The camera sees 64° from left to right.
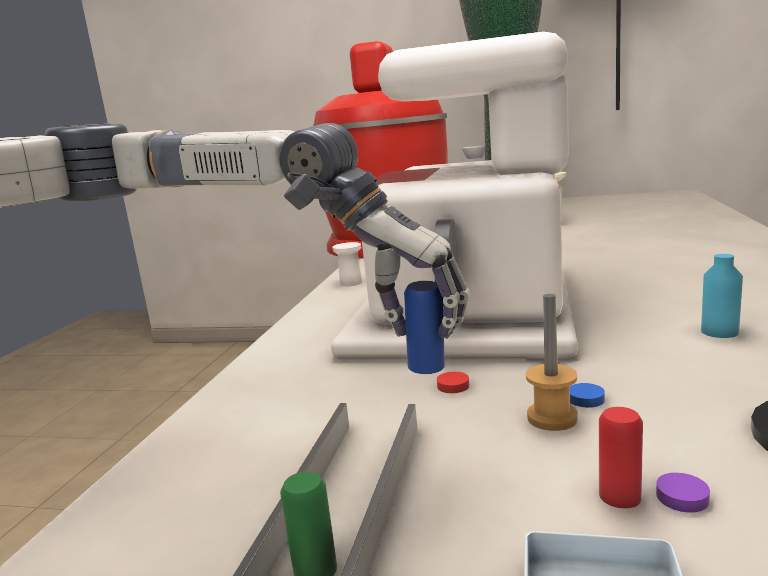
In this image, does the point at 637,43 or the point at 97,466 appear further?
the point at 637,43

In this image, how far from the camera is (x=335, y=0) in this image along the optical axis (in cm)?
287.7

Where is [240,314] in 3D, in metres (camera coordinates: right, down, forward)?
(-0.821, 0.152, 3.483)

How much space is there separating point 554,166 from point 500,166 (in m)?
0.096

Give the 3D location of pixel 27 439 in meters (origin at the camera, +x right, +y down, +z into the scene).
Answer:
(-1.520, 0.646, 2.595)

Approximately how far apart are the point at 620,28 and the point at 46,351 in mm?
3569

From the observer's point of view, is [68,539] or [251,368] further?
[251,368]

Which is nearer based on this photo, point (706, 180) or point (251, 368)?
point (251, 368)

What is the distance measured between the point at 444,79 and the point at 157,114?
2592 millimetres

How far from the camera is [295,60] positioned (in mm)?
2999

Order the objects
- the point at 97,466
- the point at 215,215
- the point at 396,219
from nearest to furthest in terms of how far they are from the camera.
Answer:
the point at 396,219 < the point at 97,466 < the point at 215,215

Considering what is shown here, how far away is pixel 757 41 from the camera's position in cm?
255.2

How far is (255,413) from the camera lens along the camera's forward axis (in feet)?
3.128

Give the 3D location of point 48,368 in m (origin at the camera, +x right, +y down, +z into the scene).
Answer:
(-1.879, 0.451, 3.408)

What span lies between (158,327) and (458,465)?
3.213 meters

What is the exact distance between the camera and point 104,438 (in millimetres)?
2535

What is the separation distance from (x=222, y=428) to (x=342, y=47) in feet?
7.998

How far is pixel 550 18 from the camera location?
2698 millimetres

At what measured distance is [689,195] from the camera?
2.446m

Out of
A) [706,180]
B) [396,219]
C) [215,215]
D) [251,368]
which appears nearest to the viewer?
[396,219]

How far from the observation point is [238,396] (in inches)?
40.17

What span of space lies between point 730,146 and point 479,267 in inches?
86.17

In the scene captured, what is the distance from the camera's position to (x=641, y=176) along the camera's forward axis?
9.195 ft
